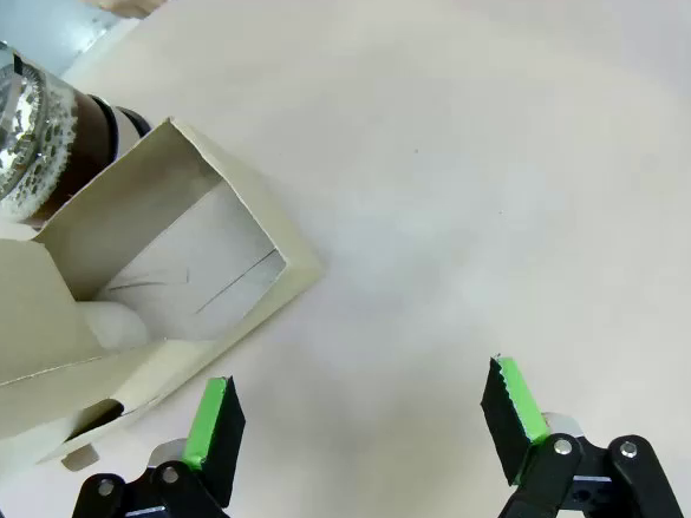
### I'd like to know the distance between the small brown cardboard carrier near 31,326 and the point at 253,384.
141 millimeters

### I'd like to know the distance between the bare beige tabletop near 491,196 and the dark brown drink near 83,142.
227 millimeters

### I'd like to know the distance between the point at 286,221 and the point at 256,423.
120 millimeters

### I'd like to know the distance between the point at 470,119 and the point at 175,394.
248 millimeters

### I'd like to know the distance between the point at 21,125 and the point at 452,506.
307 millimeters

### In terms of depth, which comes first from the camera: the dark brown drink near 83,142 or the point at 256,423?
the dark brown drink near 83,142

